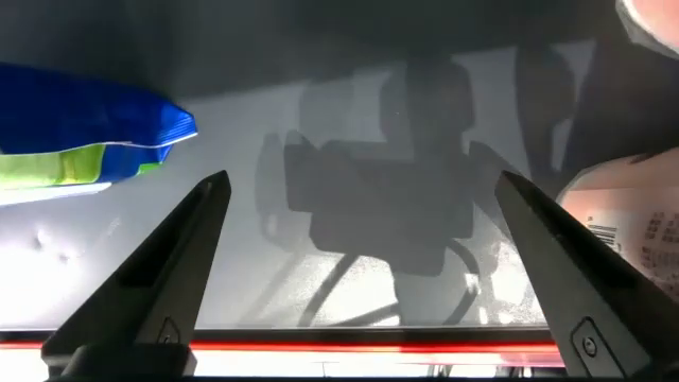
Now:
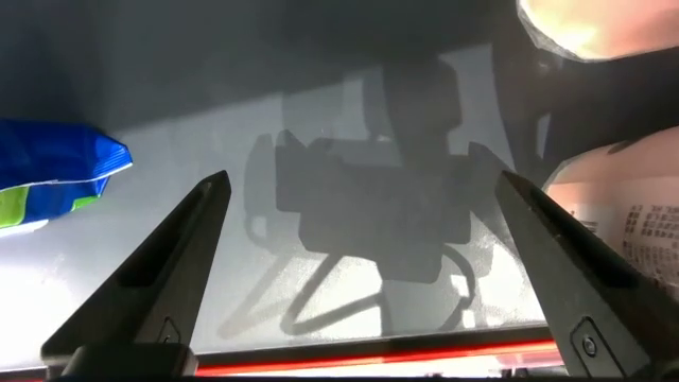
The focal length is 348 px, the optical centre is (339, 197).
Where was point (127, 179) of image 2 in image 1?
[187, 150]
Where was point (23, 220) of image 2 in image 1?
[98, 178]
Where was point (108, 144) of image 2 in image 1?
[175, 113]
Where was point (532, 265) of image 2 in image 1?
on the gripper
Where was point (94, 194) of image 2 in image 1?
[157, 161]
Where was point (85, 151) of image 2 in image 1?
[152, 117]
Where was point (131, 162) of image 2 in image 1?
[195, 132]
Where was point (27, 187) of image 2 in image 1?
[103, 145]
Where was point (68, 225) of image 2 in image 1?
[129, 189]
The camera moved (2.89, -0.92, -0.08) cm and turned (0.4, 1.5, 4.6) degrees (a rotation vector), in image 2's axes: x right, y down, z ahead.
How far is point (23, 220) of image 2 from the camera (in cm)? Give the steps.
Same point in image 1: (98, 178)
Lens distortion: small
With the camera's turn undone = (98, 178) rotated by (-0.4, -1.5, -4.6) degrees = (84, 200)
Parallax in x = 84 - 23 = 61 px
Pixels from centre = 84 - 339 = -255 px
Depth = (focal length * move right - pixels from centre * move ahead) / parallax = (348 * 2.89 - (-255) * (-0.08)) / 61 = (1005.72 - 20.4) / 61 = 985.32 / 61 = 16.2 cm
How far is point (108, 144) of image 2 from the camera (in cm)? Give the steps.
Same point in image 1: (175, 113)
Lens distortion: small
With the camera's turn undone = (175, 113) rotated by (-0.4, -1.5, -4.6) degrees = (158, 128)
Parallax in x = 158 - 108 = 50 px
Pixels from centre = 158 - 339 = -181 px
Depth = (focal length * move right - pixels from centre * move ahead) / parallax = (348 * 2.89 - (-181) * (-0.08)) / 50 = (1005.72 - 14.48) / 50 = 991.24 / 50 = 19.8 cm
